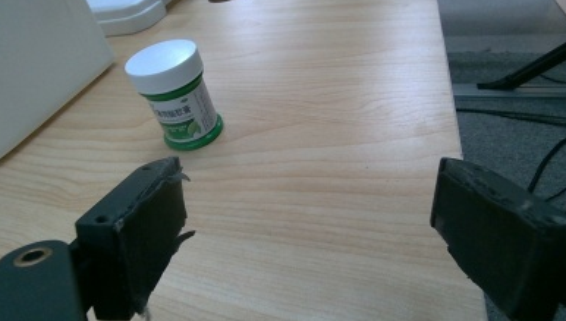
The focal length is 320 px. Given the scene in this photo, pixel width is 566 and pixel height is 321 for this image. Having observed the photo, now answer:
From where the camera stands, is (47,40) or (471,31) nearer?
(47,40)

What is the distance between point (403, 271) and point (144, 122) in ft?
0.63

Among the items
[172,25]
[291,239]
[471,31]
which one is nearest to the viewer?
[291,239]

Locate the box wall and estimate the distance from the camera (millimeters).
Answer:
[24,62], 223 millimeters

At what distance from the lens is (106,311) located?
0.07 meters

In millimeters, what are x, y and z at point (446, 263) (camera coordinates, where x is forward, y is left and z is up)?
(121, -62, -39)

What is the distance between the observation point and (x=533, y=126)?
942 millimetres

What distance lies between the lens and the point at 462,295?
11.2cm

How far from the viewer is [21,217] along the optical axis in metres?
0.18

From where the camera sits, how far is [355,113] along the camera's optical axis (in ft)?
0.64

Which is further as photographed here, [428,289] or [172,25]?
[172,25]

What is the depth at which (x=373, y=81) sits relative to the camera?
216 millimetres

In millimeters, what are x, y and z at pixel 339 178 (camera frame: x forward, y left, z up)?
(160, -28, -9)

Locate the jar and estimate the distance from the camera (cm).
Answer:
(176, 94), 17.0 cm

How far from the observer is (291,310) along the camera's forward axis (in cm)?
11.8

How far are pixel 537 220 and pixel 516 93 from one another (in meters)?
1.26

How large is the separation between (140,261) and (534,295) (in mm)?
83

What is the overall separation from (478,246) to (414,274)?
0.05 m

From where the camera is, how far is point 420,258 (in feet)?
0.41
